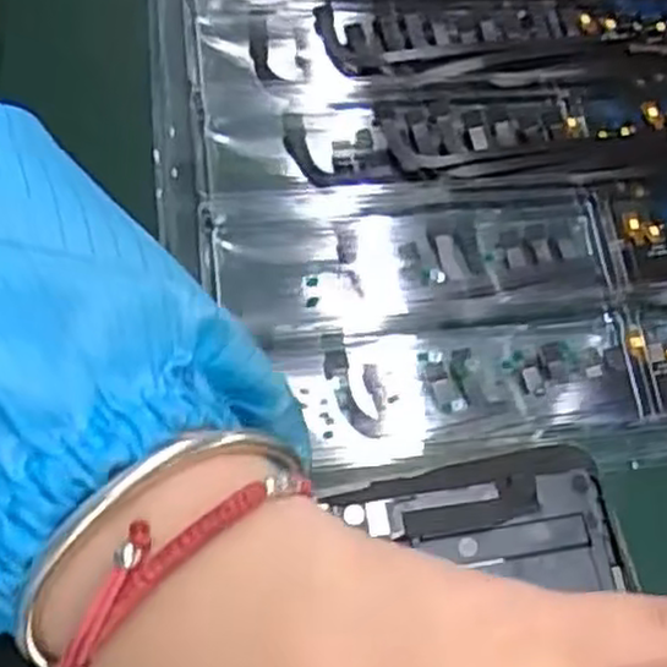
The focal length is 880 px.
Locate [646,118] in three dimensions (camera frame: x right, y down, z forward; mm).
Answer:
(105, -72, 292)

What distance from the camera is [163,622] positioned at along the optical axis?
14.8 cm

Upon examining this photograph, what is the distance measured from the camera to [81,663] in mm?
150

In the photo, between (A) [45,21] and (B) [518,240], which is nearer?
(B) [518,240]

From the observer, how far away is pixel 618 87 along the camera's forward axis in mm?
296

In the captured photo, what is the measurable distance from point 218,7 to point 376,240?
0.100 meters

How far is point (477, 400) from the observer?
251mm

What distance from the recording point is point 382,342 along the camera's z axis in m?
0.258

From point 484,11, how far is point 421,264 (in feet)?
0.313

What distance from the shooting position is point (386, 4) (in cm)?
30.9

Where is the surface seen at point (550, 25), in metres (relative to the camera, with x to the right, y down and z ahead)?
(0.074, -0.104, 0.303)

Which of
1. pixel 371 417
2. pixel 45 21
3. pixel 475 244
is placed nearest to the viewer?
pixel 371 417

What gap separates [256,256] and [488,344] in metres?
0.077

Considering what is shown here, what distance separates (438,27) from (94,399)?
19.7cm

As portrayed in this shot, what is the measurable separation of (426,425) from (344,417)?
2.3cm

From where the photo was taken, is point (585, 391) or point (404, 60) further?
point (404, 60)

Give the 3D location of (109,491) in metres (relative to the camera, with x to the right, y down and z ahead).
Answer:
(-0.038, 0.027, 0.155)

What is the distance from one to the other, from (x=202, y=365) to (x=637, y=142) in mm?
180

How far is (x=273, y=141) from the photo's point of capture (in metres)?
0.303

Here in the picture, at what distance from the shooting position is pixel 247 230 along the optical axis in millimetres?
281

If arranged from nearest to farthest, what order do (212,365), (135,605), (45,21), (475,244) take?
1. (135,605)
2. (212,365)
3. (475,244)
4. (45,21)

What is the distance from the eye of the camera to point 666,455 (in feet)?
0.796

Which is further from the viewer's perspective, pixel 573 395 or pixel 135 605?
pixel 573 395
